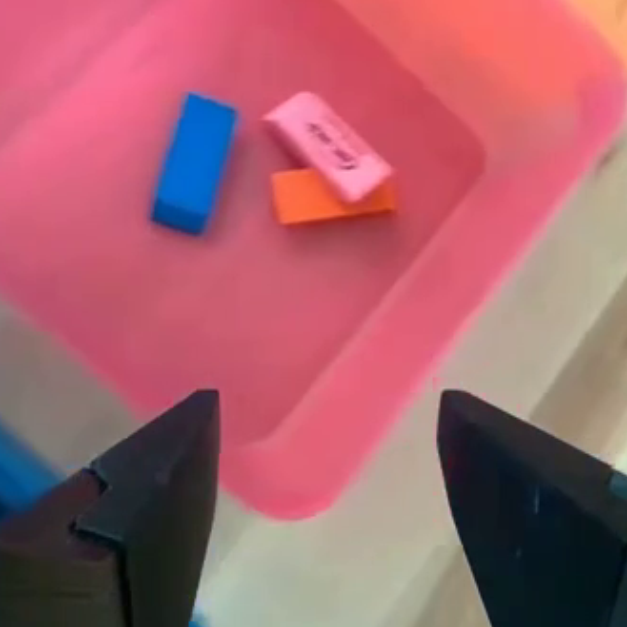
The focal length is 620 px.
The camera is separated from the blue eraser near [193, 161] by 22.5 centimetres.
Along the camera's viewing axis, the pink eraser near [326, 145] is 23.2 centimetres out.
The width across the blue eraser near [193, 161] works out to 2.3 centimetres.
